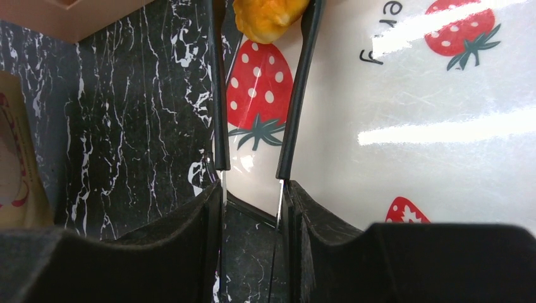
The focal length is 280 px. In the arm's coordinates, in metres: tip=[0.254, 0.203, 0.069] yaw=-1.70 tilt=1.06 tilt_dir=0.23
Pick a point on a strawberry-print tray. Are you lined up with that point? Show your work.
Strawberry-print tray: pixel (416, 154)
Where the gripper would land if it went straight down: (296, 183)
Error right in the image ≈ 0.077 m
Error up in the image ≈ 0.018 m
Image right, in the arm's axes = (cos(yaw), sin(yaw)) = (cos(-1.70), sin(-1.70)) = (-0.129, -0.992)
Image up, in the arm's axes = (-sin(yaw), cos(yaw)) = (0.992, -0.129)
Move = error right × image right + error up × image up = 0.077 × (-0.129, -0.992) + 0.018 × (0.992, -0.129) = (0.008, -0.079) m
Target = tip + move = (0.254, 0.203) + (0.008, -0.079) = (0.262, 0.124) m
Distance to move = √(0.008² + (-0.079)²) = 0.079 m
Lined up (within 0.02 m)? 0.079 ≥ 0.02, so no
